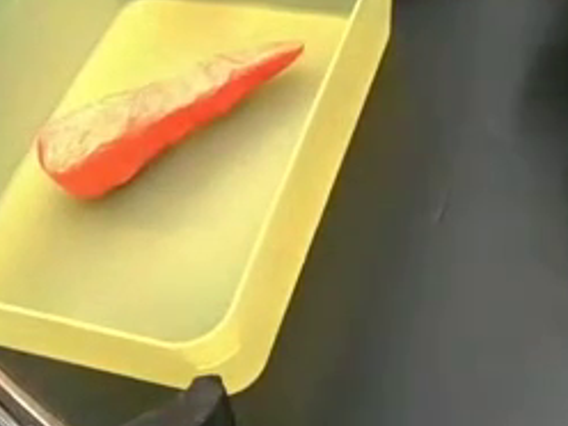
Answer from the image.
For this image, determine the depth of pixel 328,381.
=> Around 30.9 centimetres.
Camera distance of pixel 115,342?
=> I'd estimate 27.8 centimetres.
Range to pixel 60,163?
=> The depth is 36.9 centimetres.
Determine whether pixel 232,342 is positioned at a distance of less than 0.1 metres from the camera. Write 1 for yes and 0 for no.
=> 0
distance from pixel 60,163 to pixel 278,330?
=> Estimated: 13.2 centimetres.
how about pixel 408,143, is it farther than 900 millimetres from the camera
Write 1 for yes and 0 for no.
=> 0
